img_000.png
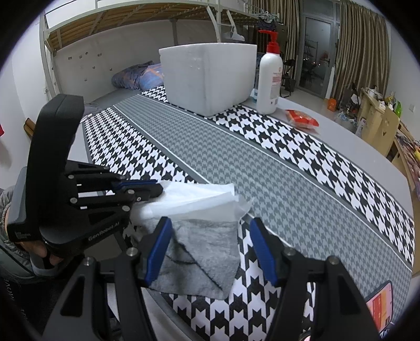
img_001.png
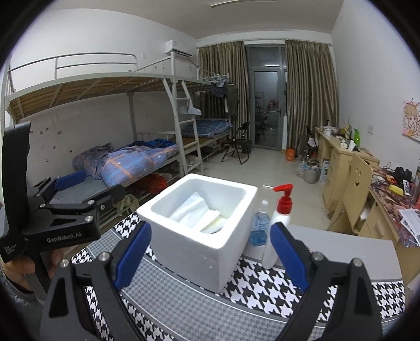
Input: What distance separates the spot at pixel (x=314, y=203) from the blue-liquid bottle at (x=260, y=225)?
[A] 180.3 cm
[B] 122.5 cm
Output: A
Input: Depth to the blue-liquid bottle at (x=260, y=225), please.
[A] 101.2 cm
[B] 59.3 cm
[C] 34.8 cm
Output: C
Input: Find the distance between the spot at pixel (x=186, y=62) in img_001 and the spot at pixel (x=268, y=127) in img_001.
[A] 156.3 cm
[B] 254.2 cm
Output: B
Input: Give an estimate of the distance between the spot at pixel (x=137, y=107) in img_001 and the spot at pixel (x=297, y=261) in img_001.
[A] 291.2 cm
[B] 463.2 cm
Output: A
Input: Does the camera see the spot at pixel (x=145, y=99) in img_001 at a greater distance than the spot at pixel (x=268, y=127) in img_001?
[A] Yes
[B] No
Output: B
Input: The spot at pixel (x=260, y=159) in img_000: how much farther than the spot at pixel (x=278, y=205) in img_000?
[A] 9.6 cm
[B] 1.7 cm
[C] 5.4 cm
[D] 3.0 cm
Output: C
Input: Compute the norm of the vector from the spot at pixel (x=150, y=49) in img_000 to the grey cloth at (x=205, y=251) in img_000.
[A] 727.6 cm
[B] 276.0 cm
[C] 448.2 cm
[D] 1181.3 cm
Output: B
